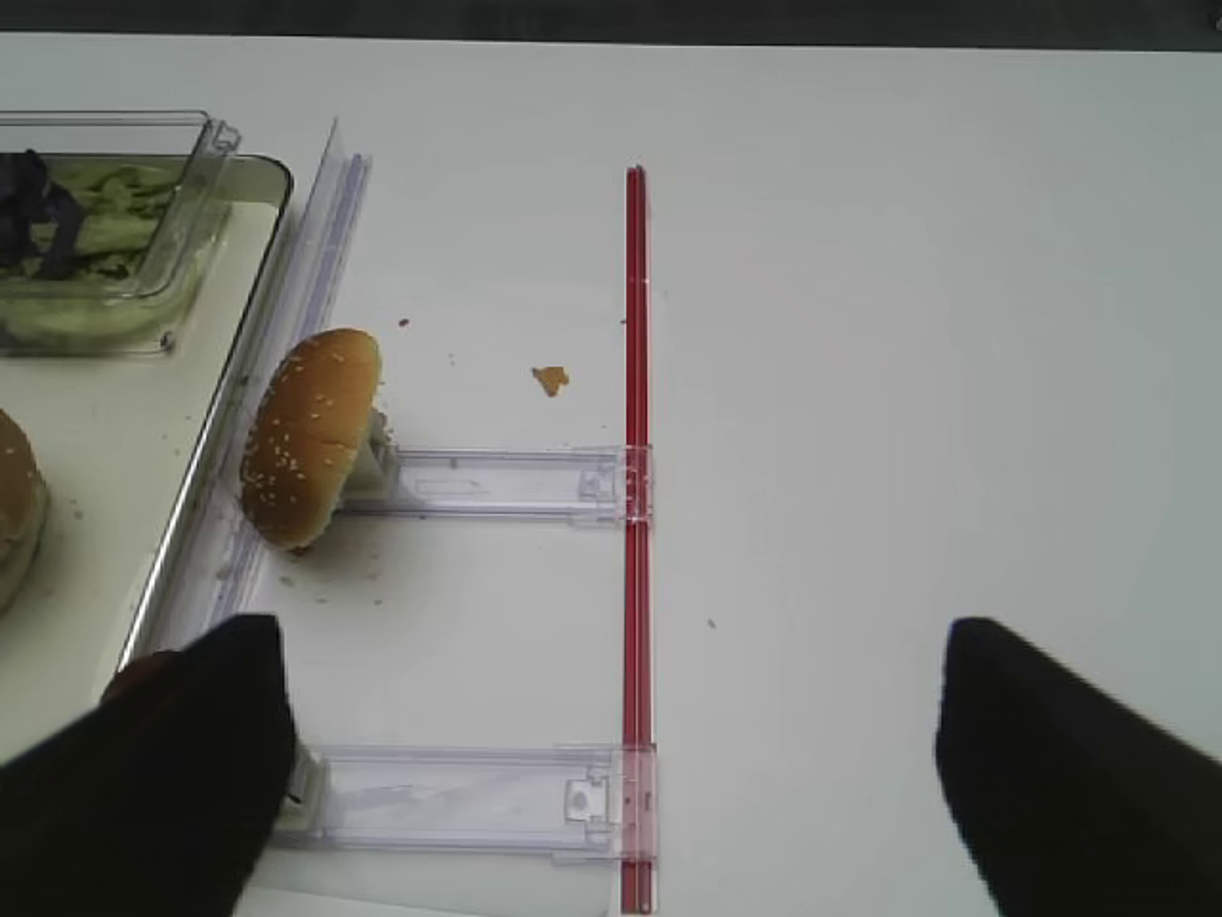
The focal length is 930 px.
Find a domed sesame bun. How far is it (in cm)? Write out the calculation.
Location: (312, 463)
Opposite edges: (262, 531), (356, 331)
Apparent size = √((356 - 262)² + (531 - 331)²) = 221 px
Physical size ≈ 8.4 cm
Distance = focal length × physical size / apparent size = 930 × 8.4 / 221 = 35.3 cm
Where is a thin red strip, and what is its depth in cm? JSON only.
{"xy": [636, 497], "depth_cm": 40.7}
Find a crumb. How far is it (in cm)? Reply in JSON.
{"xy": [548, 379], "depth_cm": 45.0}
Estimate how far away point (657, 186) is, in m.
0.541
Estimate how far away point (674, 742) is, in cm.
34.2
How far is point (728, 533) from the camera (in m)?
0.397
